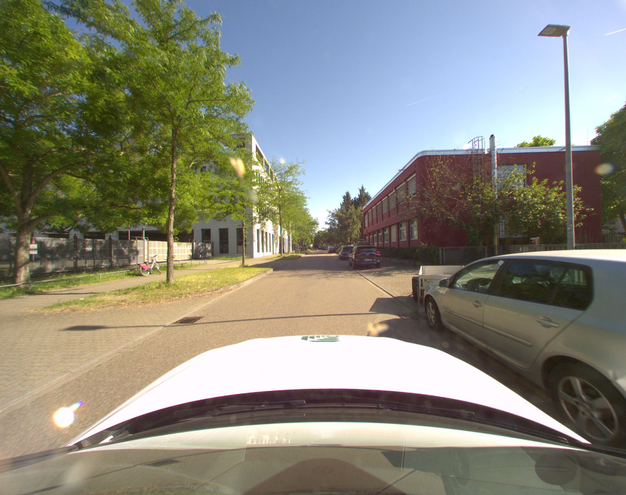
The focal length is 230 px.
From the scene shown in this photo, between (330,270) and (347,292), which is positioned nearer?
(347,292)

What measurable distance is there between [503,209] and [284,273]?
14.9 meters

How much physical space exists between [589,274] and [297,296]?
622 centimetres

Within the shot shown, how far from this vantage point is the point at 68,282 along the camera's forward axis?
9.68 m

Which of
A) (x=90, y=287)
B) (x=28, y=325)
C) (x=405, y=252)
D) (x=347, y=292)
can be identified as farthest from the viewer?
(x=405, y=252)

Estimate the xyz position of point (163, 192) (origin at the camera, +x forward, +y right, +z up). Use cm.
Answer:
(1127, -742, 254)

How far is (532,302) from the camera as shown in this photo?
2.27 m

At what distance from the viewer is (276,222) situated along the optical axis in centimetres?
3600

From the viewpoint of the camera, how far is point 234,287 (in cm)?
931

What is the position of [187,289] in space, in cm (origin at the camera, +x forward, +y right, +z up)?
(822, -455, -151)

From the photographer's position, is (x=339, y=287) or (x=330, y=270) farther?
(x=330, y=270)

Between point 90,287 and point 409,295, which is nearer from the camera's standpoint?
point 409,295

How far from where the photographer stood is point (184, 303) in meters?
6.89

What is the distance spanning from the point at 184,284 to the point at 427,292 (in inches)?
333

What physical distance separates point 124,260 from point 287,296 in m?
19.0

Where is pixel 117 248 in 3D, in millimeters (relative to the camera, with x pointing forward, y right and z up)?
(18574, -15841, -147)

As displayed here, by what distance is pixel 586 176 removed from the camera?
18.1 metres

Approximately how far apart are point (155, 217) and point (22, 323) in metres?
8.81

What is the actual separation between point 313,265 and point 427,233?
9.33m

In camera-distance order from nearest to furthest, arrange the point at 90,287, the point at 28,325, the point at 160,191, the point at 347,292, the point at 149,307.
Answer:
the point at 28,325 → the point at 149,307 → the point at 347,292 → the point at 90,287 → the point at 160,191

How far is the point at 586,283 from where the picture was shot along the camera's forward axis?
1.93 meters

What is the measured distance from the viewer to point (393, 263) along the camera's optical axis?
62.9ft

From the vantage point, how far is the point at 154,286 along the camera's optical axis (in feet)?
29.1
